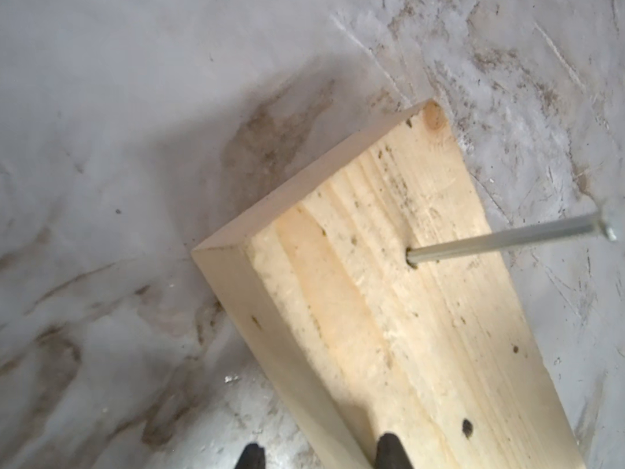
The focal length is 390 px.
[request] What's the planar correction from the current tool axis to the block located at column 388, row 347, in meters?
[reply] right by 0.021, then up by 0.020
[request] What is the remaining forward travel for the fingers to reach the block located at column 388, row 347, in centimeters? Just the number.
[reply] 1.6
